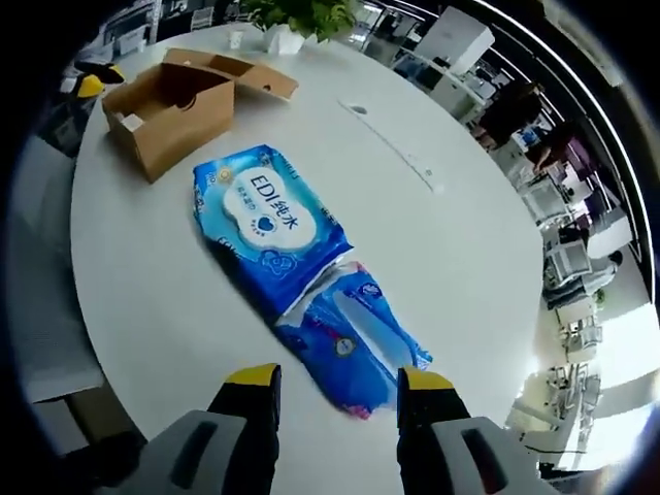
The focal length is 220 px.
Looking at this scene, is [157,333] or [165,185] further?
[165,185]

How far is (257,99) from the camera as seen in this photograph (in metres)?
0.312

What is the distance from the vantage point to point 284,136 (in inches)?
11.53

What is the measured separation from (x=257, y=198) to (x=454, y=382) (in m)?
0.337

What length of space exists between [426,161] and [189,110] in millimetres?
444

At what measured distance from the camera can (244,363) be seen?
0.176 meters

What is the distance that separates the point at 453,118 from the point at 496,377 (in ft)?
3.101

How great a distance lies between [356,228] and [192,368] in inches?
9.68

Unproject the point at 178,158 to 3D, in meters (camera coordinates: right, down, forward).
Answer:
(-0.220, -0.148, 0.213)

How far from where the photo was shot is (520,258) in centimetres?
44.3

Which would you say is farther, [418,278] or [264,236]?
[418,278]

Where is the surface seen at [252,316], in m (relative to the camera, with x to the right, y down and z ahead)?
(-0.084, 0.048, 0.195)

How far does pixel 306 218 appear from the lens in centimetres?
21.3

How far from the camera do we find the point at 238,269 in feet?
0.595

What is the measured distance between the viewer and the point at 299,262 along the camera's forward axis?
191 mm

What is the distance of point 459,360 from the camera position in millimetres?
259

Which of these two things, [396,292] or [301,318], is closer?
[301,318]
